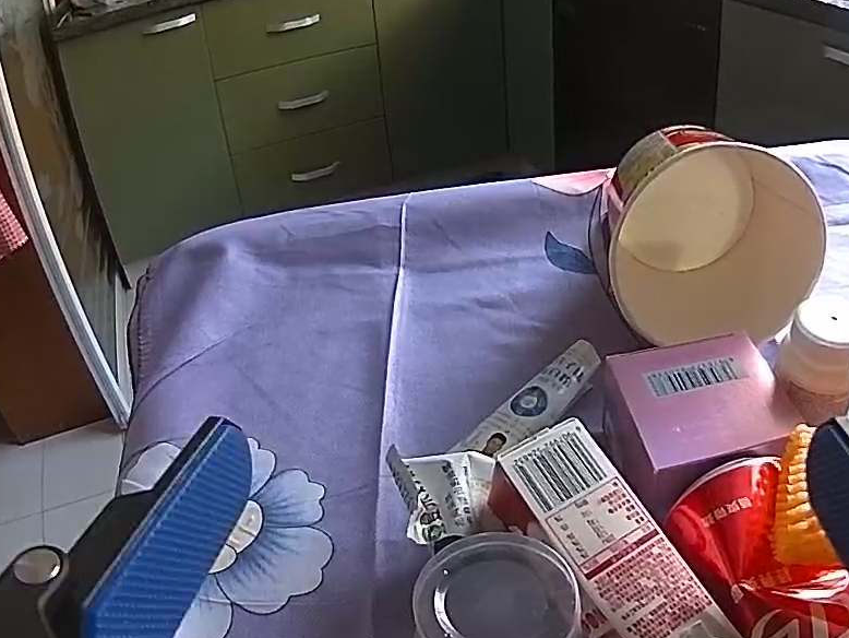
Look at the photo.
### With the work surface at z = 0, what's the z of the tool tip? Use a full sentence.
The tool tip's height over the work surface is 7.1in.

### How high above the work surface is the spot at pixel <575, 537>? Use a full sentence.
The spot at pixel <575, 537> is 2.7in above the work surface.

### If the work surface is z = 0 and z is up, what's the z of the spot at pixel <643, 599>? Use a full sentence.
The spot at pixel <643, 599> is 2.4in above the work surface.

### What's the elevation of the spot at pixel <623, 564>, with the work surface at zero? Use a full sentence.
Measured up from the work surface, the spot at pixel <623, 564> is at 2.5in.

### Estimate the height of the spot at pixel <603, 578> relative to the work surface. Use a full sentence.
The spot at pixel <603, 578> is 2.5in above the work surface.

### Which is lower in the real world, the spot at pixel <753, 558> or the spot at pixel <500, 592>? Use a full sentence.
Of the spot at pixel <753, 558> and the spot at pixel <500, 592>, the spot at pixel <753, 558> is lower.

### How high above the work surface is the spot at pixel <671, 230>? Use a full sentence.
Relative to the work surface, the height of the spot at pixel <671, 230> is 1.4in.

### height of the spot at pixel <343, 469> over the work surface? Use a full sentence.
Relative to the work surface, the height of the spot at pixel <343, 469> is 0.0in.

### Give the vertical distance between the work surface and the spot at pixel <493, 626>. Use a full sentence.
The spot at pixel <493, 626> is 3.1in above the work surface.

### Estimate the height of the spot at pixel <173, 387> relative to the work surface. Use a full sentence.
The spot at pixel <173, 387> is 0.0in above the work surface.

